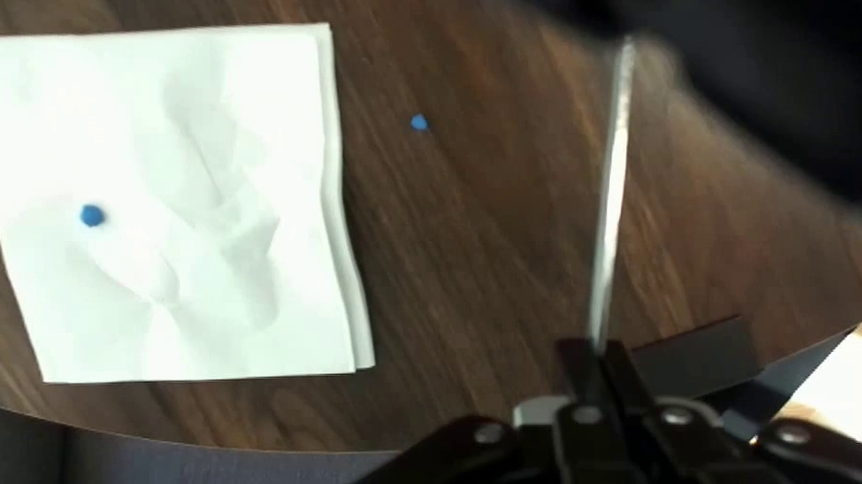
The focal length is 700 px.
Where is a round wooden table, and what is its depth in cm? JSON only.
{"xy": [476, 272], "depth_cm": 24.7}
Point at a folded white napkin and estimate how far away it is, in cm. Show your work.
Location: (169, 204)
Opposite edges: (152, 31), (168, 381)
Size in pixels = sqrt((168 - 152)^2 + (381 - 31)^2) = 350 px
Real size: about 12.1 cm
Depth = focal length * real size / size in pixels = 700 * 12.1 / 350 = 24.2 cm
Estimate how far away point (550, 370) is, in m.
0.260
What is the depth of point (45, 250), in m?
0.244
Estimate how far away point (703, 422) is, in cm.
12.8
